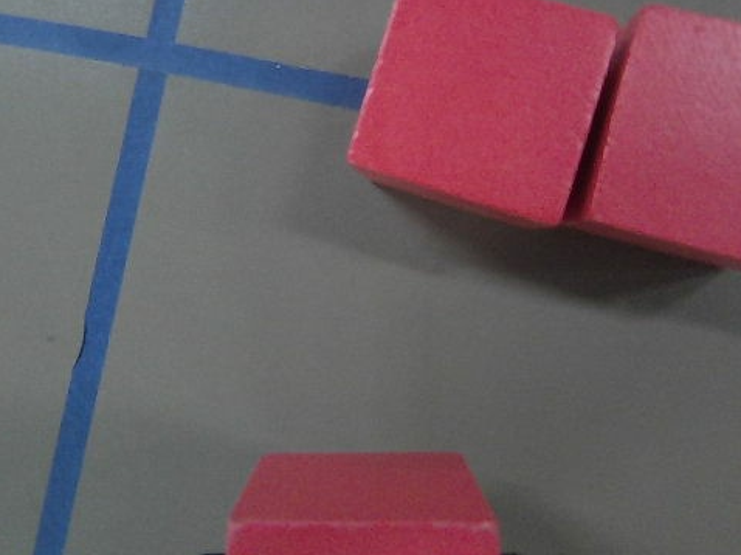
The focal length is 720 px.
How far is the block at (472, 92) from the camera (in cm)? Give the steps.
Actual size ≈ 5.0 cm
Edges: (375, 64), (589, 127)
Size in the image = sqrt((589 - 375)^2 + (127 - 64)^2) = 223 px
Depth = focal length * actual size / size in the image = 720 * 5.0 / 223 = 16.1 cm
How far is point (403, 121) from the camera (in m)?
0.167
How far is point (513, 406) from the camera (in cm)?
20.8
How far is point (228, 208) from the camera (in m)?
0.226
